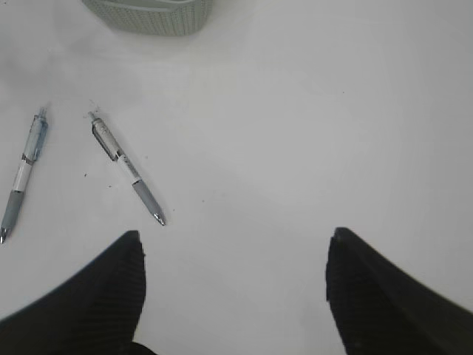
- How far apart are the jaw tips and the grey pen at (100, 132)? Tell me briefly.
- The fingertips are 32.1 cm from the grey pen at (100, 132).
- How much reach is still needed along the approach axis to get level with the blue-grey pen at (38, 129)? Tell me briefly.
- Something like 28.6 cm.
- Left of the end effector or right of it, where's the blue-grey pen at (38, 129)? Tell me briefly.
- Easy: left.
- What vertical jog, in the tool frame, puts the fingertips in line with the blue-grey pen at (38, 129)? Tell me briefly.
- It's 5.8 cm down in the gripper's frame.
